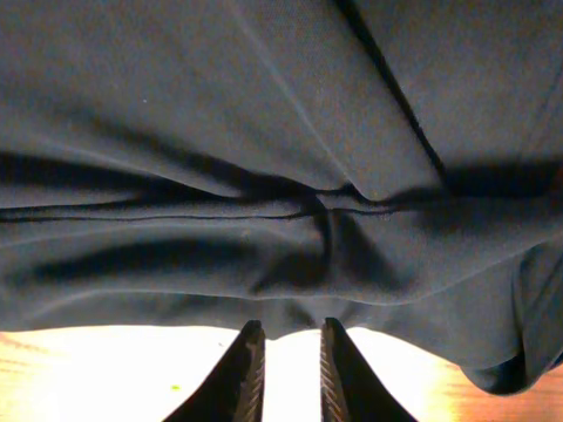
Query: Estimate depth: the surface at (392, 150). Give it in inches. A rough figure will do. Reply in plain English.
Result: Somewhere near 6 in.
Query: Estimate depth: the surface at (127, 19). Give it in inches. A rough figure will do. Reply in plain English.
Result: Somewhere near 6 in.
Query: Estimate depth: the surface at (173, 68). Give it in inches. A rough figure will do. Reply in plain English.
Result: Somewhere near 6 in.
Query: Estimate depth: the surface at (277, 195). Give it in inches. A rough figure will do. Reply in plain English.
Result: Somewhere near 7 in.
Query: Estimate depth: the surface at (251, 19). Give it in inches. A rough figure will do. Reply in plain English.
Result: Somewhere near 6 in.
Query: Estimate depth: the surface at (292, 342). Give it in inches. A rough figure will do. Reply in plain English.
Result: Somewhere near 10 in.
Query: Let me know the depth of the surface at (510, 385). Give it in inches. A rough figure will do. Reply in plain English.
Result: Somewhere near 9 in.
